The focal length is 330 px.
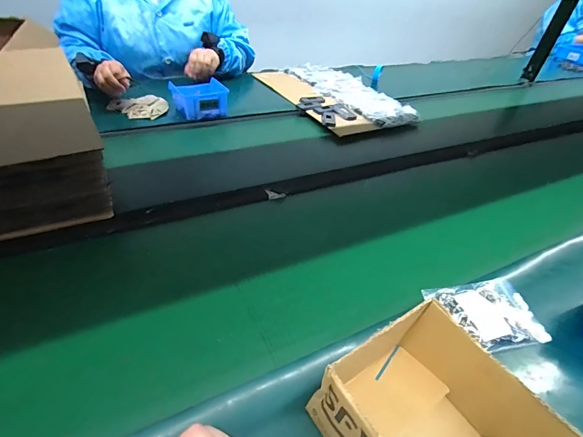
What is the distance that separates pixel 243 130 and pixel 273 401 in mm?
692

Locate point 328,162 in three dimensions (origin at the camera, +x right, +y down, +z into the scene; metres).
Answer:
(0.080, -0.124, 0.753)

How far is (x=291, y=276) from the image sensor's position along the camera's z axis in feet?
1.62

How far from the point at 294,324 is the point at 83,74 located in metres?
0.82

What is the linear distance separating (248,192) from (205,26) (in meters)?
0.76

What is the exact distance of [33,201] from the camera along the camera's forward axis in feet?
1.49

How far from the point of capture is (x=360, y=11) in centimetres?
212.6

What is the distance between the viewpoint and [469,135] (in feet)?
4.40

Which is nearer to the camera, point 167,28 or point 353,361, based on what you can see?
point 353,361

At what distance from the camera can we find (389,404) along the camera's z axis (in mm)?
361

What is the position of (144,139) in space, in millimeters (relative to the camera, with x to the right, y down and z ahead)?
(-344, -183, 764)

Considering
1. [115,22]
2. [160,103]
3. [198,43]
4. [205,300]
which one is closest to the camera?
[205,300]

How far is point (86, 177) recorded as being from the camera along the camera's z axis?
486 mm

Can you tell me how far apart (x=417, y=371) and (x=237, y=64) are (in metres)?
1.06

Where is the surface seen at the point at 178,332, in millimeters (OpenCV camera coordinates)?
(-139, 140, 406)

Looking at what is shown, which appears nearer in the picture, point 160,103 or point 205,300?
point 205,300

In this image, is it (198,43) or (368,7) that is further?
(368,7)

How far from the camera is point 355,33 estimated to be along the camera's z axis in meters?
2.25

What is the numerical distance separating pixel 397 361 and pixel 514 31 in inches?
105.17

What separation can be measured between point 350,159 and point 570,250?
452 mm

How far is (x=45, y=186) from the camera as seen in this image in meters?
0.45

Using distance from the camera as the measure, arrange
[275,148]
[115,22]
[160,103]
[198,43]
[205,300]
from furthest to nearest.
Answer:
[198,43], [115,22], [160,103], [275,148], [205,300]

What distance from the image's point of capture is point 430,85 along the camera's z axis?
1.61 meters
